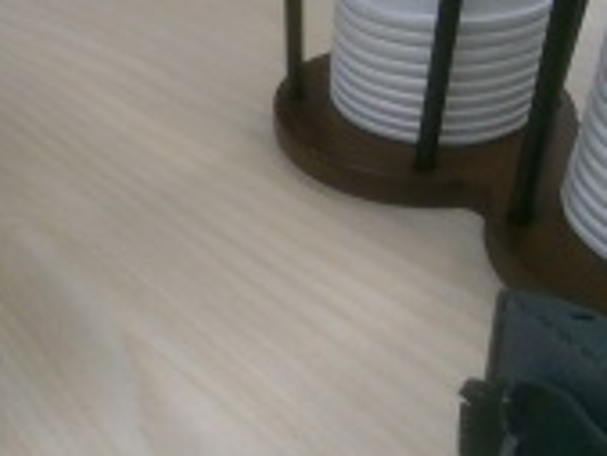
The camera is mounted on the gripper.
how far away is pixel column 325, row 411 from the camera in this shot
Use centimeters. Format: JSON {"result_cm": 19.9}
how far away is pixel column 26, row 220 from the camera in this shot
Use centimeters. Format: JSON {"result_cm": 26.1}
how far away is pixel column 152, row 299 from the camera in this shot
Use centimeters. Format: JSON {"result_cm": 23.1}
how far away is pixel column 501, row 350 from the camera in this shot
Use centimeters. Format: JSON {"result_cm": 10.2}
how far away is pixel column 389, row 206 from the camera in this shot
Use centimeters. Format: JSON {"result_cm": 27.1}
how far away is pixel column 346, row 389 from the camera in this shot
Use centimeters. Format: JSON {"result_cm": 20.5}
